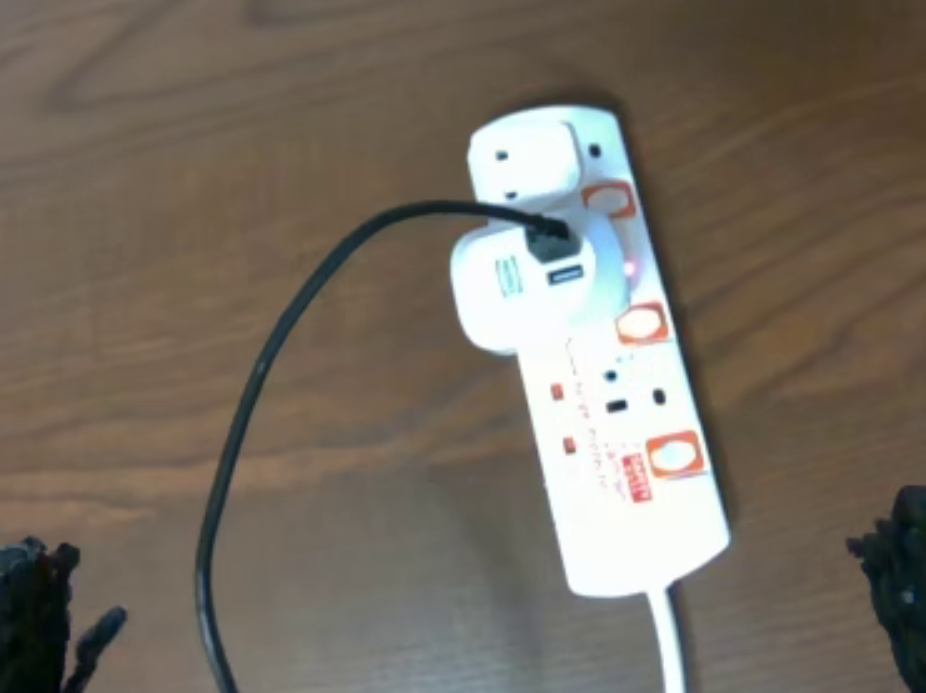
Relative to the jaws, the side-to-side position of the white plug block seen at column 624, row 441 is seventy-three millimetres right.
